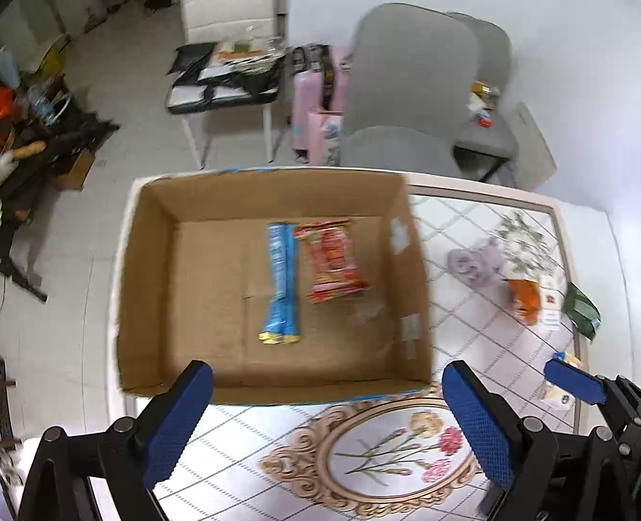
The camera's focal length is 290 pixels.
Estimate depth: the spot at column 238, row 309. A rough figure will do. Reply in plain English.
By my estimate, the spot at column 238, row 309 is 15 inches from the camera.

Estimate depth: the spot at column 217, row 83. A rough figure will do. Reply in plain English.
By my estimate, the spot at column 217, row 83 is 35 inches from the camera.

Estimate depth: the spot at column 342, row 85. A rough figure will do. Reply in plain English.
By my estimate, the spot at column 342, row 85 is 35 inches from the camera.

Estimate depth: the spot at column 344, row 173. A rough figure will do. Reply in plain English.
By my estimate, the spot at column 344, row 173 is 13 inches from the camera.

Estimate depth: the spot at column 457, row 462. A rough figure will do. Reply in plain English.
By my estimate, the spot at column 457, row 462 is 13 inches from the camera.

Estimate depth: the spot at column 170, row 230. A rough figure will do. Reply in plain English.
By my estimate, the spot at column 170, row 230 is 15 inches from the camera.

